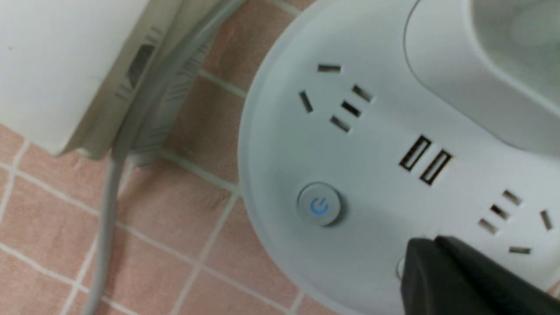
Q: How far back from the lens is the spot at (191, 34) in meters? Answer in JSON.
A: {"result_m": 0.159}
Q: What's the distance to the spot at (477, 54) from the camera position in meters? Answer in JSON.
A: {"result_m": 0.079}
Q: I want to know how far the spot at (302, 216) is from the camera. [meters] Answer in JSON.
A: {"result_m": 0.141}
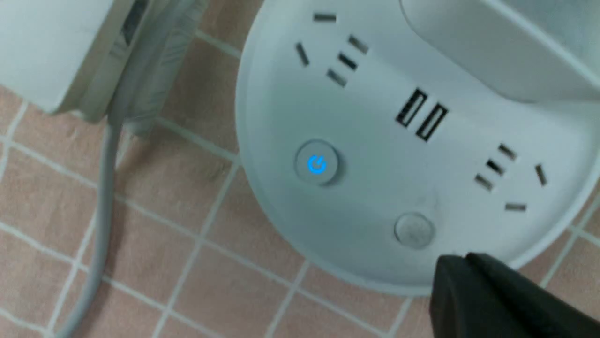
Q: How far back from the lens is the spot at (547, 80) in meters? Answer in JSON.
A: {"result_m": 0.103}
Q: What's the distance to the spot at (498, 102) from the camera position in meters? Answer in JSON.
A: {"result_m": 0.144}
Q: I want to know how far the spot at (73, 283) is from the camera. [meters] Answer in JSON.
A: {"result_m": 0.199}
